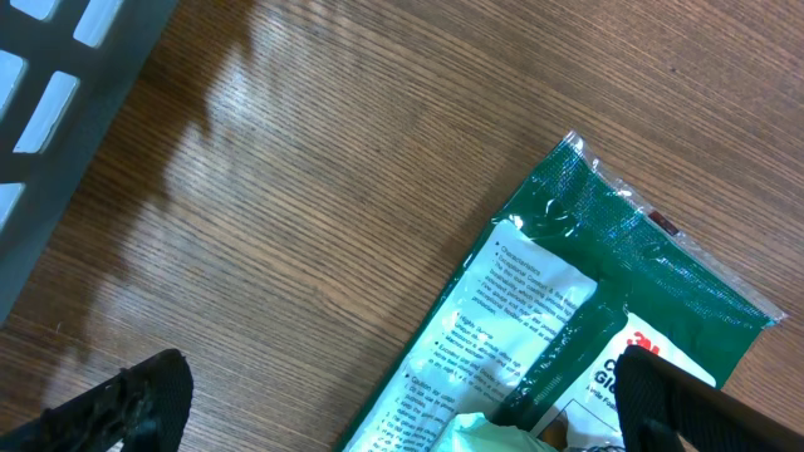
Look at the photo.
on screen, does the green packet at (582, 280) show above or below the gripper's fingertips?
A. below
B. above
B
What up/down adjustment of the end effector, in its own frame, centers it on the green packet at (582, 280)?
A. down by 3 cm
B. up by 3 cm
A
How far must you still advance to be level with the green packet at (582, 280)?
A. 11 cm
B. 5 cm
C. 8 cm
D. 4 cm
C
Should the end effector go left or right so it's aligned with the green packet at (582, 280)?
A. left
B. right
B
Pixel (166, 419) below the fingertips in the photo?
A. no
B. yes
B
